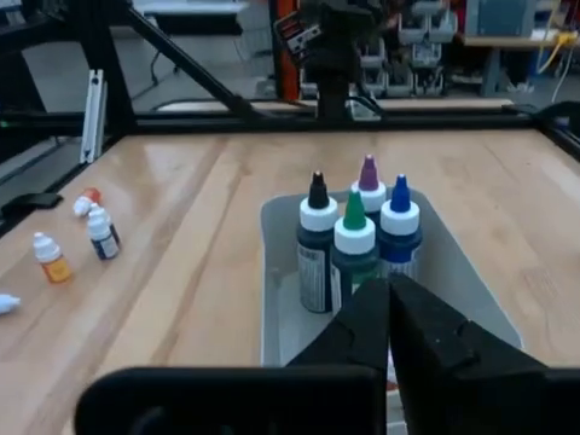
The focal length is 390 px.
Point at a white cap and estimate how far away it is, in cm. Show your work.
Position in the image: (45, 245)
Endpoints: (37, 232), (51, 260)
Apparent size = √((51 - 37)² + (260 - 232)²) = 31 px
Real size ≈ 2.7 cm
Depth = focal length · real size / apparent size = 390 · 2.7 / 31 = 34.0 cm
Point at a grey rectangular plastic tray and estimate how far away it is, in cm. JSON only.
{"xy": [291, 325], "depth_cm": 31.0}
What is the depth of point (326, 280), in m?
0.298
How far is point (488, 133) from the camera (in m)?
0.675
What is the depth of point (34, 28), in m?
0.628
